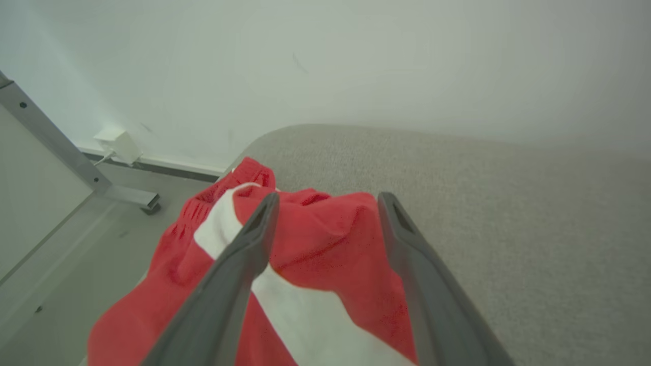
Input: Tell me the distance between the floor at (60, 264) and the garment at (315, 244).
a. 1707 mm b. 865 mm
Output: b. 865 mm
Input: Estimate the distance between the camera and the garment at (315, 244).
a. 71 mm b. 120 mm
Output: b. 120 mm
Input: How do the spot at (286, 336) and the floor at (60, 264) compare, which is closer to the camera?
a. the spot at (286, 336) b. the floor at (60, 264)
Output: a. the spot at (286, 336)
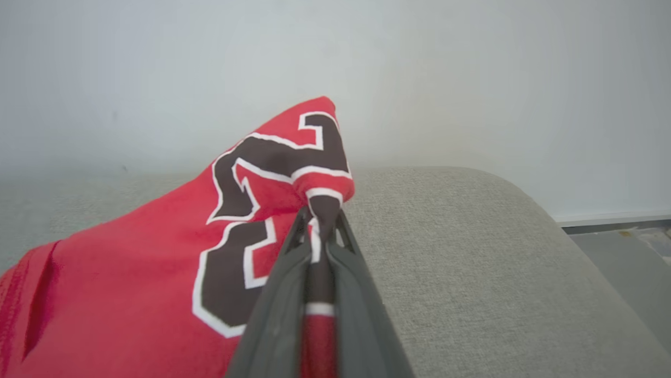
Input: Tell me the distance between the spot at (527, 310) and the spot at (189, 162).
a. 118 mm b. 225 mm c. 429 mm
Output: c. 429 mm
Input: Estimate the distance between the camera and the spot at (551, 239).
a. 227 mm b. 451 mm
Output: a. 227 mm
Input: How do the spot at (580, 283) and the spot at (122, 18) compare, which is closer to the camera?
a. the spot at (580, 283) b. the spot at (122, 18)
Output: a. the spot at (580, 283)
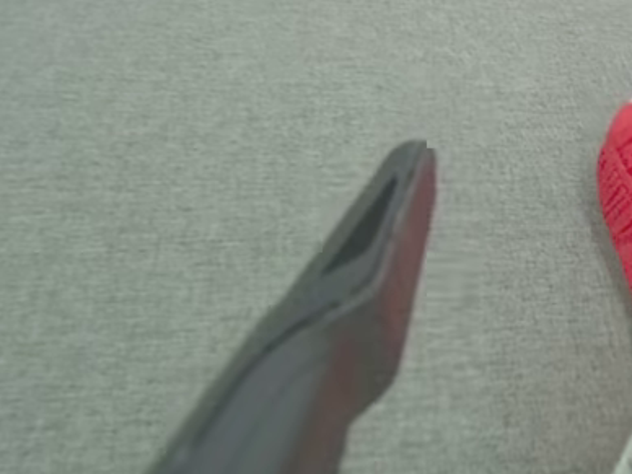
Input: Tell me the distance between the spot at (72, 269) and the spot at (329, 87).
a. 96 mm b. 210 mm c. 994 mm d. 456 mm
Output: a. 96 mm
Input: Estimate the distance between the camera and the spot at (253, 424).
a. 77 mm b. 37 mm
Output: a. 77 mm
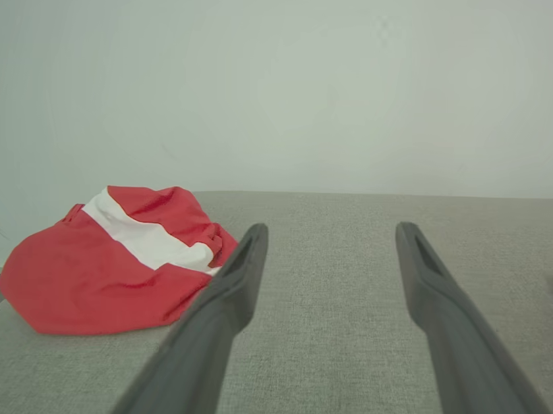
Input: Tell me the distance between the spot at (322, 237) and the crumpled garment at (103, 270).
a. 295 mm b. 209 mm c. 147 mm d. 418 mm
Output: b. 209 mm
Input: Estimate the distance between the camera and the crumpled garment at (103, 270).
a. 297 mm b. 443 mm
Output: a. 297 mm
